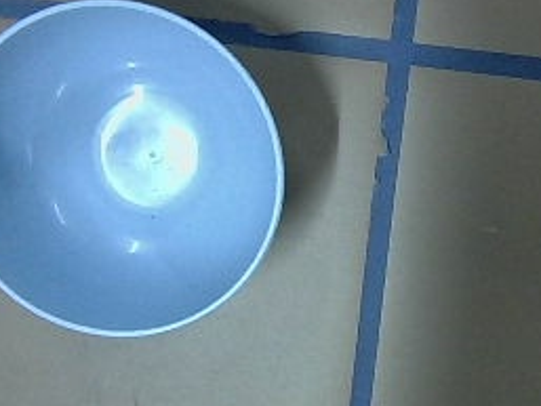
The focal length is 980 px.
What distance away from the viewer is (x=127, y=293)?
42.6 cm

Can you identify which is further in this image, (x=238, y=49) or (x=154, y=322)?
(x=238, y=49)

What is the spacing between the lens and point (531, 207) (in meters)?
0.427

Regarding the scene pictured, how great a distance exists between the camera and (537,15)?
41.2cm

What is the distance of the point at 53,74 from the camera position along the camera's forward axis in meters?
0.424

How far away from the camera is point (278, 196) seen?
1.273 feet

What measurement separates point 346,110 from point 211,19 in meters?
0.071

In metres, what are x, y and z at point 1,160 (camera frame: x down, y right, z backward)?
(-0.017, -0.111, -0.427)

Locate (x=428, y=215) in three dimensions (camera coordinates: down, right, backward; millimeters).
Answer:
(6, 71, -436)

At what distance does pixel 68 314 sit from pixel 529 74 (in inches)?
8.63

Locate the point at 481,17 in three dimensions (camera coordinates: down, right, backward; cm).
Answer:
(-8.0, 9.1, -41.6)

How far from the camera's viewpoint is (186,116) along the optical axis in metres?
0.436

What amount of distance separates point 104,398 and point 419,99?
206 mm

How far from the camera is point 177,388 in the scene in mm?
471

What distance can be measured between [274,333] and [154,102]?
0.119 m

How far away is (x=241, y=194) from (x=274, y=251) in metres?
0.042

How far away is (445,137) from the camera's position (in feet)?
1.406

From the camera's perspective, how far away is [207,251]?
16.82 inches

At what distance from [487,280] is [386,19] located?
0.412 feet
